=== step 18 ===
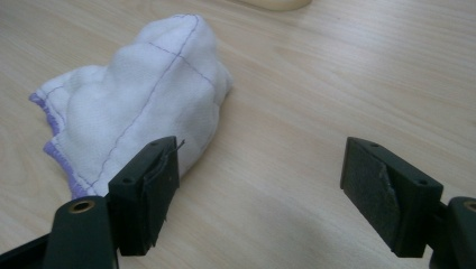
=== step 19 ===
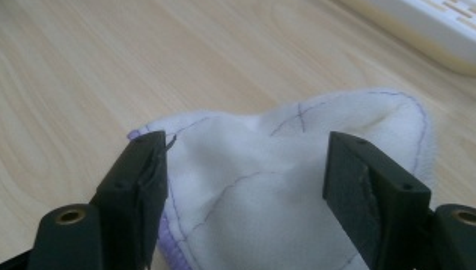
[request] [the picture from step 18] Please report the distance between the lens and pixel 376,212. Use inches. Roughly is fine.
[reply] It's 3 in away.
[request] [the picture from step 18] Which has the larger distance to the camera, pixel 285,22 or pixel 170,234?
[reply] I'd go with pixel 285,22.
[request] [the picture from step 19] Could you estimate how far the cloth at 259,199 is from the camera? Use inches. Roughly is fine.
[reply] Close to 6 in.
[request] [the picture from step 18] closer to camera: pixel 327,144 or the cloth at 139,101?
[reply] That would be the cloth at 139,101.
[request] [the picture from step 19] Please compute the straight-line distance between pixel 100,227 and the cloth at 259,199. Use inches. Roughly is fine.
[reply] approx 3 in
